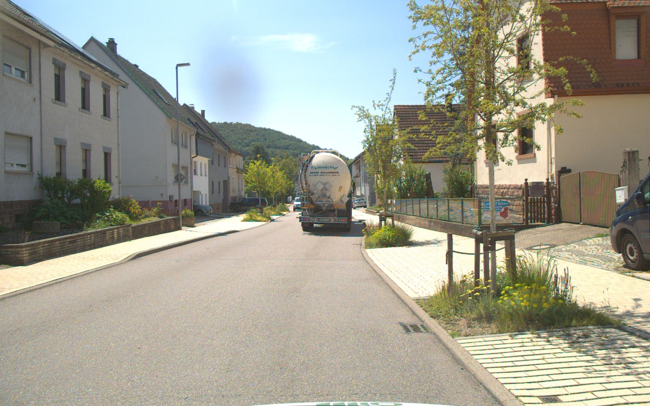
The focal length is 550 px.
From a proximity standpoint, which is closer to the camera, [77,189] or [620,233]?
[620,233]

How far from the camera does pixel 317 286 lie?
406 inches

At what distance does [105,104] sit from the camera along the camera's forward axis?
27.3 metres

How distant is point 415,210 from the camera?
97.4ft

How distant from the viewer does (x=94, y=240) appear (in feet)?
56.7

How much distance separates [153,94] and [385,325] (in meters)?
39.1

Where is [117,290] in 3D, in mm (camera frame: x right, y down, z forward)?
(-3805, 1550, 9764)

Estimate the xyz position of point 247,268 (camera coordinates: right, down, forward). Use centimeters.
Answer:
(-198, 158, 1306)

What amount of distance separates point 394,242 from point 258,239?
6483 millimetres

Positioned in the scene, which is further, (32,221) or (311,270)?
(32,221)

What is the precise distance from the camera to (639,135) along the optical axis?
718 inches

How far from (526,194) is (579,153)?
115 inches

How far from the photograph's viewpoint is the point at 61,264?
1358 cm

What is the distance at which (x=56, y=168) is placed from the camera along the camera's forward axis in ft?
72.3

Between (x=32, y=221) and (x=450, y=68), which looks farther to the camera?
(x=32, y=221)

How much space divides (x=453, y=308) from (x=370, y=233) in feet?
47.0

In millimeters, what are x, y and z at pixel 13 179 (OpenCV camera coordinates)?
(-10802, -669, 18653)

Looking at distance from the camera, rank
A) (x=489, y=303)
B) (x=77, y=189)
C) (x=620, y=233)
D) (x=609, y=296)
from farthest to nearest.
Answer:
(x=77, y=189)
(x=620, y=233)
(x=609, y=296)
(x=489, y=303)

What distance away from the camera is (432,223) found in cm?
2486

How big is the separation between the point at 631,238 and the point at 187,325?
7851mm

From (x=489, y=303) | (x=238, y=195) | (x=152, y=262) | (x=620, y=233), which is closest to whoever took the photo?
(x=489, y=303)

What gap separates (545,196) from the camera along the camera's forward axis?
18612 millimetres

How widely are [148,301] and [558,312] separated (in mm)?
5971
